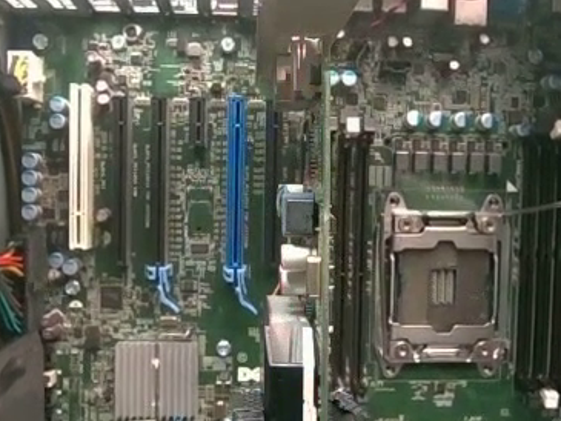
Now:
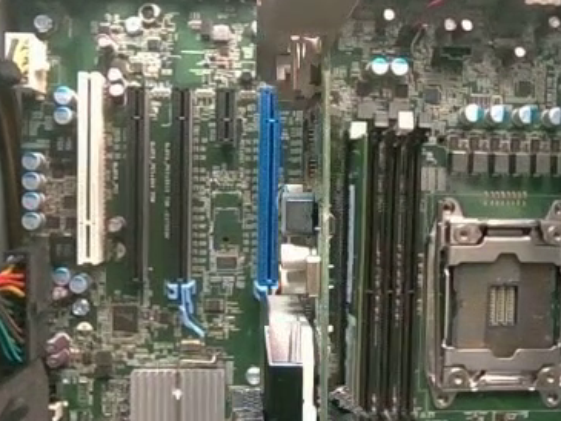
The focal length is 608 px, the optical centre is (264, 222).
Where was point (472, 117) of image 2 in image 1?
[413, 122]
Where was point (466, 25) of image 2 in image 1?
[407, 42]
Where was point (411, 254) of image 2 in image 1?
[360, 241]
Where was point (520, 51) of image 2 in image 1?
[454, 64]
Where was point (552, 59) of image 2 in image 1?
[485, 71]
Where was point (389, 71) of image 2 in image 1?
[340, 82]
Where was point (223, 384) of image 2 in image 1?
[196, 355]
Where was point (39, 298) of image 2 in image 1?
[36, 279]
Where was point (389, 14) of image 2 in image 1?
[339, 33]
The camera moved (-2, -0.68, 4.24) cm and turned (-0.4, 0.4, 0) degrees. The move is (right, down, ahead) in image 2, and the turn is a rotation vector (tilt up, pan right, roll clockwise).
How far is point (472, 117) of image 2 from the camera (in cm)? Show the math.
Match in image 1: (413, 122)
Lens distortion: small
With the camera's turn undone = (413, 122) rotated by (0.4, -0.4, 0) degrees = (409, 118)
Parallax in x = 409 - 472 = -63 px
Pixels from centre = 409 - 264 = 145 px
Depth = (focal length · move right - pixels from centre · move ahead) / parallax = (608 · (-2) - 145 · 4.24) / (-63) = (-1216 - 614.8) / (-63) = -1830.8 / (-63) = 29.1 cm
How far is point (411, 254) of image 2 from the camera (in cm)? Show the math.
Match in image 1: (360, 241)
Lens distortion: small
With the camera's turn undone = (360, 241) rotated by (0.4, -0.4, 0) degrees = (356, 237)
Parallax in x = 356 - 411 = -55 px
Pixels from centre = 356 - 264 = 92 px
Depth = (focal length · move right - pixels from centre · move ahead) / parallax = (608 · (-2) - 92 · 4.24) / (-55) = (-1216 - 390.08) / (-55) = -1606.08 / (-55) = 29.2 cm
